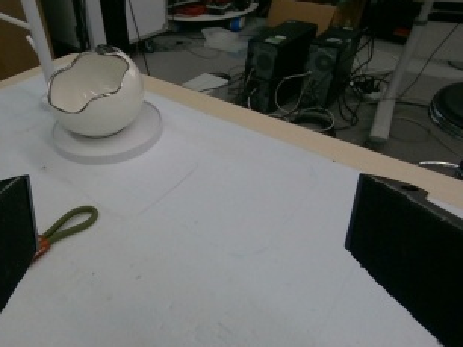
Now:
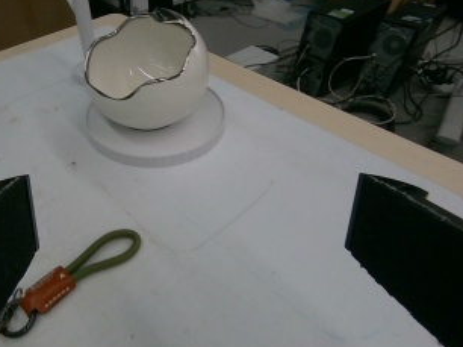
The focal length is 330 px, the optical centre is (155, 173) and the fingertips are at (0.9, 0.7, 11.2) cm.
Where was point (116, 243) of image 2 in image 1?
[80, 215]
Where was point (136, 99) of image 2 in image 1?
[88, 111]
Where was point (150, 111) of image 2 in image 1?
[100, 120]
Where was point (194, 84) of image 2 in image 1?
[132, 97]
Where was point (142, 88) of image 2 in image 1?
[91, 102]
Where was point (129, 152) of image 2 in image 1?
[86, 153]
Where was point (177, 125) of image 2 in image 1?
[124, 131]
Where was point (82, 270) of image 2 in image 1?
[55, 235]
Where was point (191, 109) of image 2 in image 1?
[133, 118]
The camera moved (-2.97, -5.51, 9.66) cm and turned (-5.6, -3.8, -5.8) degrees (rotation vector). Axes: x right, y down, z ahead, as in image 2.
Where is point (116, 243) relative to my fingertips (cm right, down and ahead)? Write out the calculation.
Same point in image 1: (80, 215)
Lens distortion: small
Without the rotation = (80, 215) rotated by (5.6, 3.8, 5.8) degrees = (101, 176)
Shift in y = 176 - 243 = -67 px
Pixels from centre = 176 - 173 = 3 px
Depth = (focal length * move down - pixels from centre * move ahead) / shift = (330 * (-5.51) - 3 * 9.66) / (-67) = (-1818.3 - 28.98) / (-67) = -1847.28 / (-67) = 27.6 cm
Right of the camera = (x - centre x) * depth / focal length = (116 - 155) * 27.6 / 330 = -3.3 cm
Down from the camera = (y - centre y) * depth / focal length = (243 - 173) * 27.6 / 330 = 5.9 cm
Offset = (right, down, depth) - fingertips = (-3.3, 5.9, 27.6) - (0.9, 0.7, 11.2) = (-4.2, 5.2, 16.4) cm
Between the fingers? no
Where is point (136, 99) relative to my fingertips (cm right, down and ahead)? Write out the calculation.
Same point in image 1: (88, 111)
Lens distortion: small
Without the rotation = (88, 111) rotated by (5.6, 3.8, 5.8) degrees = (117, 72)
Shift in y = 72 - 99 = -27 px
Pixels from centre = 72 - 173 = -101 px
Depth = (focal length * move down - pixels from centre * move ahead) / shift = (330 * (-5.51) - (-101) * 9.66) / (-27) = (-1818.3 - (-975.66)) / (-27) = -842.64 / (-27) = 31.2 cm
Right of the camera = (x - centre x) * depth / focal length = (136 - 155) * 31.2 / 330 = -1.8 cm
Down from the camera = (y - centre y) * depth / focal length = (99 - 173) * 31.2 / 330 = -7.0 cm
Offset = (right, down, depth) - fingertips = (-1.8, -7.0, 31.2) - (0.9, 0.7, 11.2) = (-2.7, -7.7, 20.0) cm
Between the fingers? no
